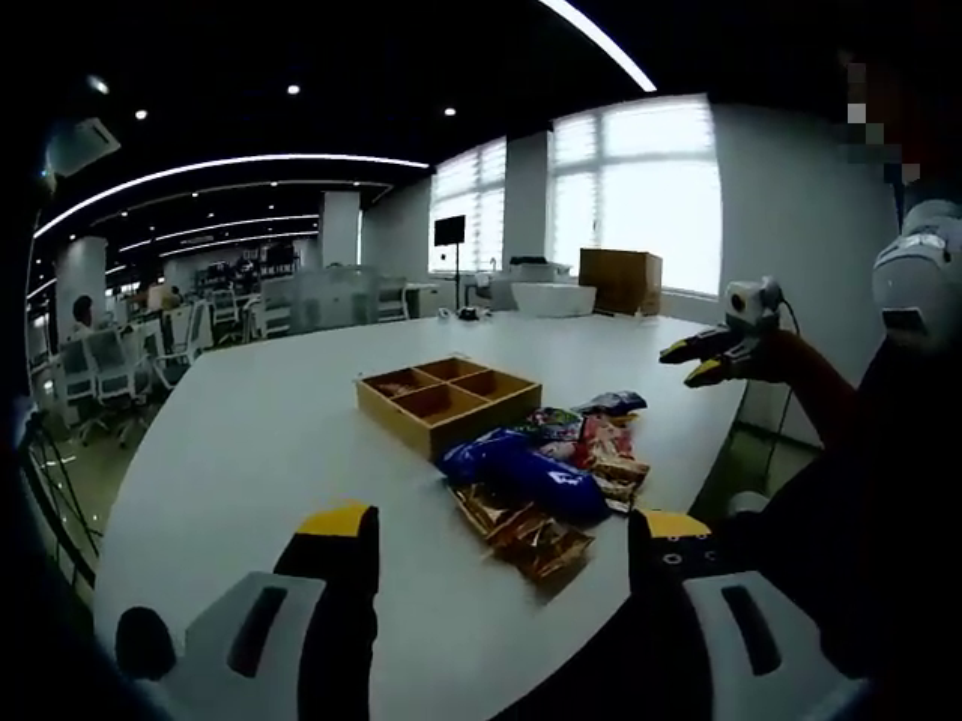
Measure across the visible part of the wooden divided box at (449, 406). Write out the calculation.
Physical size ~ 23.8 cm
Edges: (378, 424), (537, 384)
Size in the image = sqrt((537 - 378)**2 + (424 - 384)**2) = 164 px
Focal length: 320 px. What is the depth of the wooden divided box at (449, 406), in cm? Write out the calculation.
Distance from the camera = focal length * physical size / size in the image = 320 * 23.8 / 164 = 46.4 cm
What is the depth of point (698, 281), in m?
2.007
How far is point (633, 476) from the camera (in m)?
0.292
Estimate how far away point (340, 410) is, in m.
0.443
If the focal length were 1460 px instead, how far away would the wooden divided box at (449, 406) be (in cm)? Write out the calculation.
Distance from the camera = focal length * physical size / size in the image = 1460 * 23.8 / 164 = 211.9 cm
